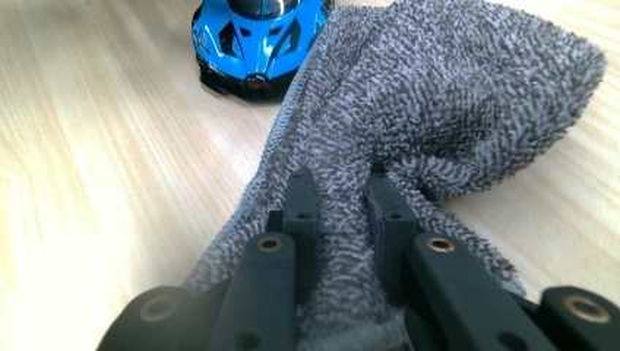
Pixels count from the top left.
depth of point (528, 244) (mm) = 110
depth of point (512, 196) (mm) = 118
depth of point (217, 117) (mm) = 154
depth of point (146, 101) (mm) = 164
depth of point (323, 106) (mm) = 95
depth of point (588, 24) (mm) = 153
